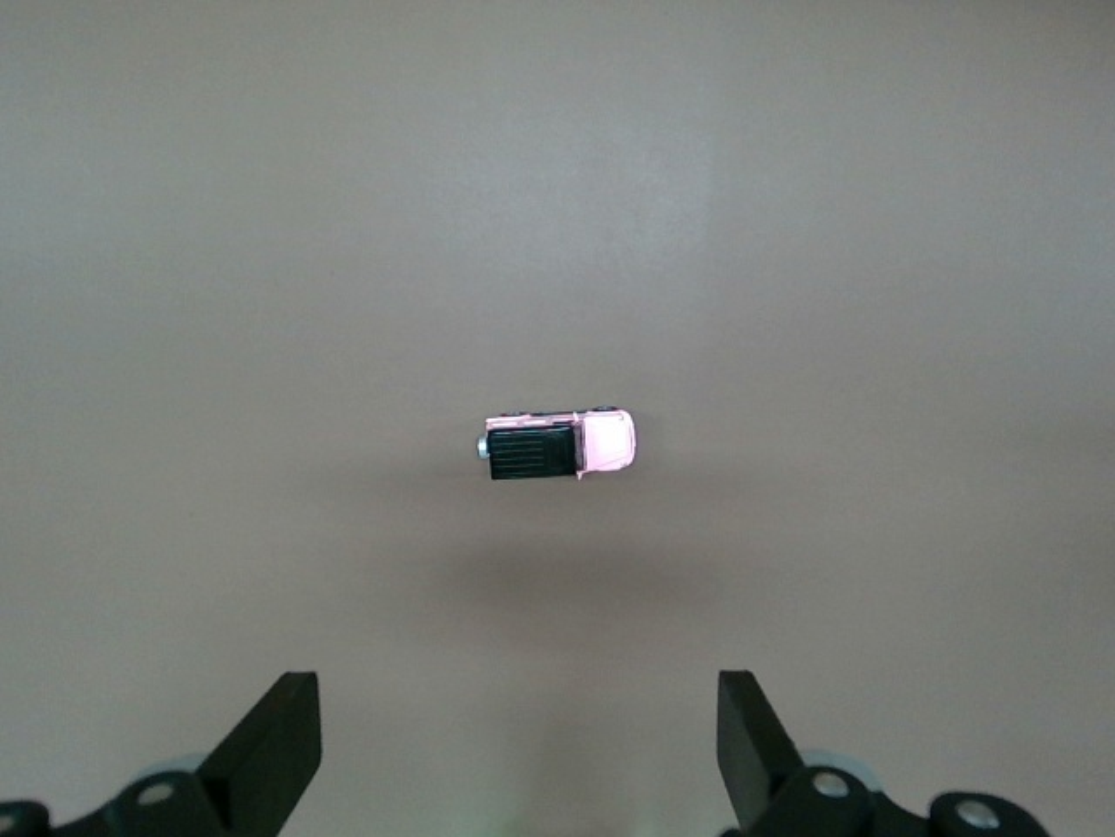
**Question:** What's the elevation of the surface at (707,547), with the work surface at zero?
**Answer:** It's 0.000 metres up.

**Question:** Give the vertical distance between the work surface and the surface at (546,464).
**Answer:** Its height is 0.044 metres.

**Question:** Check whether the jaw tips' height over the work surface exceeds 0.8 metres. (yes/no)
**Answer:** no

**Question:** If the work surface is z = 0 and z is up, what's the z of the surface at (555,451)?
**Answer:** It's 0.043 metres up.

